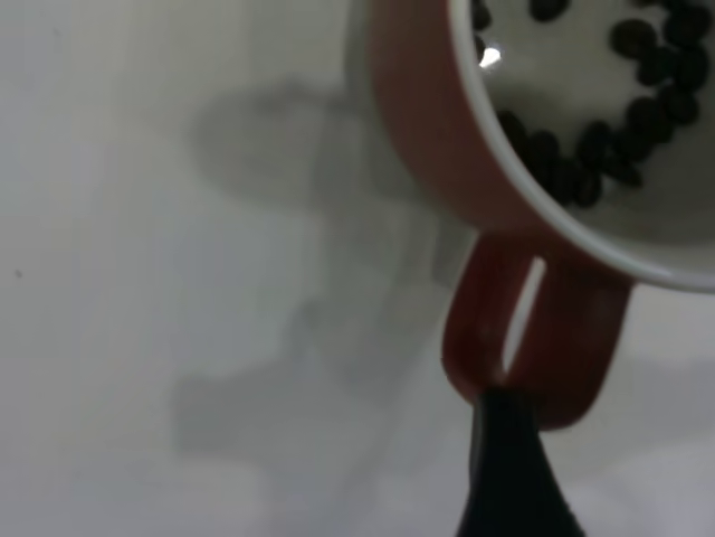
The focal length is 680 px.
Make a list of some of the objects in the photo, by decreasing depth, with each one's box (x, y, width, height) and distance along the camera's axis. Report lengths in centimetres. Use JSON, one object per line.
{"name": "coffee bean", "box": [527, 162, 26, 30], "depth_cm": 19.3}
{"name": "coffee bean", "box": [528, 130, 32, 33], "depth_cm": 19.3}
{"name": "coffee bean", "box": [497, 111, 31, 48], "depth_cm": 19.3}
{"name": "coffee bean", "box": [576, 121, 36, 48], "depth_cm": 19.3}
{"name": "coffee bean", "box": [549, 160, 31, 46], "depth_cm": 19.3}
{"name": "coffee bean", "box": [603, 157, 41, 31], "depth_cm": 19.3}
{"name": "coffee bean", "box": [627, 97, 47, 46], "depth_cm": 19.2}
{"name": "coffee bean", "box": [574, 170, 28, 38], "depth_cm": 19.2}
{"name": "coffee bean", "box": [613, 129, 39, 33], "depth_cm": 19.2}
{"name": "coffee bean", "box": [637, 47, 40, 39], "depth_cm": 19.1}
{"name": "coffee bean", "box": [658, 86, 41, 39], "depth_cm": 19.0}
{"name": "coffee bean", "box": [610, 19, 47, 40], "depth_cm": 19.0}
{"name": "coffee bean", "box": [675, 48, 34, 44], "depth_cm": 19.0}
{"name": "coffee bean", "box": [662, 6, 50, 42], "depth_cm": 18.8}

